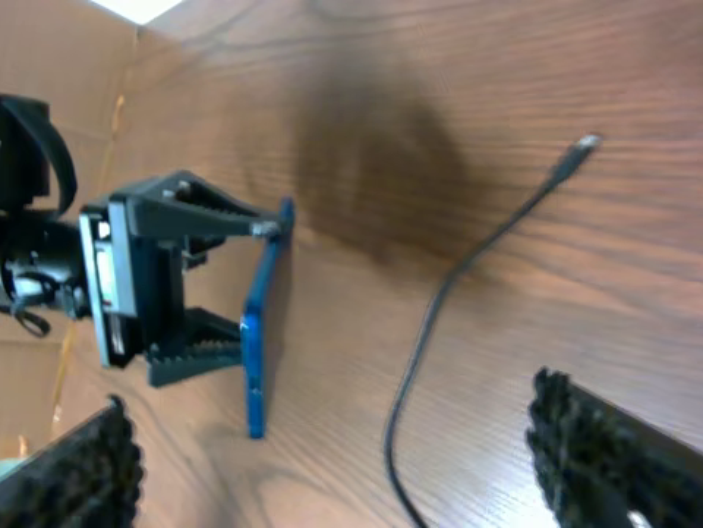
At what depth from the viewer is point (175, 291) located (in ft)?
0.990

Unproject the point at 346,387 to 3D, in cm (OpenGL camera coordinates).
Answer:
(-0.5, -9.6, -37.0)

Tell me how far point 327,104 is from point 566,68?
212mm

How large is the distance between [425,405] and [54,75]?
82.2cm

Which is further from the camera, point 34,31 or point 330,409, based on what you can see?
point 34,31

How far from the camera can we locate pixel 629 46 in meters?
0.271

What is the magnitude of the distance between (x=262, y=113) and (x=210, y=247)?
0.222m

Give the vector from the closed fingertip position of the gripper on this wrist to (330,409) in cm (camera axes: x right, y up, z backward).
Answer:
(-1.0, -8.1, -28.3)

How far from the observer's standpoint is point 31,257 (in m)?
0.251

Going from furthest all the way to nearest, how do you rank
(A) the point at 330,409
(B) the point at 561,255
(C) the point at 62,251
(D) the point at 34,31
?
(D) the point at 34,31
(A) the point at 330,409
(B) the point at 561,255
(C) the point at 62,251

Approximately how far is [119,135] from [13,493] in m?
0.885

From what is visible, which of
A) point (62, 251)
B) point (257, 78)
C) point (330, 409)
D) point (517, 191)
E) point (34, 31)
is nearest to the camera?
point (62, 251)

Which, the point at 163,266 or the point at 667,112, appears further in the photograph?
the point at 163,266

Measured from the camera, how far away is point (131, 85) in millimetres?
820

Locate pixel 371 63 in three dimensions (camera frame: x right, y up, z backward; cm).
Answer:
(1.6, 17.1, -40.7)

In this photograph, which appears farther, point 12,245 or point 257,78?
point 257,78

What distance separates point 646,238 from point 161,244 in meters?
0.268

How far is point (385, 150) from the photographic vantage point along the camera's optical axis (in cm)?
38.0

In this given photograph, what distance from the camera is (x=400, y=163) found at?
36.8 centimetres

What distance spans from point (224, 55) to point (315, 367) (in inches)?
16.64

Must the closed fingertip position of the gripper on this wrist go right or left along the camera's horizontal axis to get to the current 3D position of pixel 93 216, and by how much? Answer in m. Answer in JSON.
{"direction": "left", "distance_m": 0.125}

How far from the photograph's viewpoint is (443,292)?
1.066ft

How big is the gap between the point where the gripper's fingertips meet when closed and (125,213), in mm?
180

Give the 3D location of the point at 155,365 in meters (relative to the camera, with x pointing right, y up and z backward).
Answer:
(-0.113, -0.059, -0.266)

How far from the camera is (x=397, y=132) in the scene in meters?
0.375

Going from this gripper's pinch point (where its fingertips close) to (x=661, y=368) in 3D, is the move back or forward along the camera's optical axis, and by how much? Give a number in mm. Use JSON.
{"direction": "forward", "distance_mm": 143}

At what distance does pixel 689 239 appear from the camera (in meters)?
0.239
